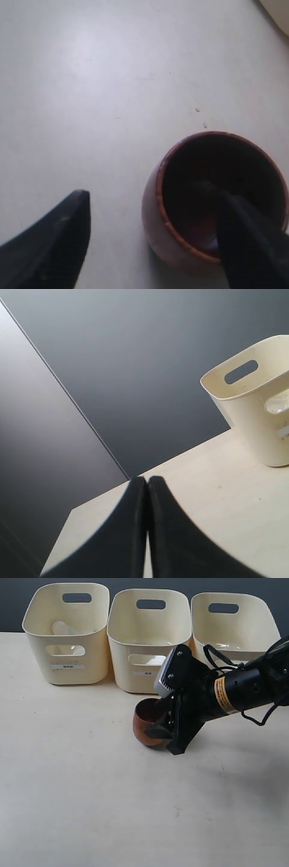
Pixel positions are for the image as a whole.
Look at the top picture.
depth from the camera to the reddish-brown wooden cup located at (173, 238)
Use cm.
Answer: 13.6 cm
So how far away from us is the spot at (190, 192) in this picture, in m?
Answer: 0.201 m
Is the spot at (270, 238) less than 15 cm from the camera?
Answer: yes
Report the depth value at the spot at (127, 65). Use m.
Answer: 0.267 m
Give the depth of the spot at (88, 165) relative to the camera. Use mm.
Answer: 227 mm
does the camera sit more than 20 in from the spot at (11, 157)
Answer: no
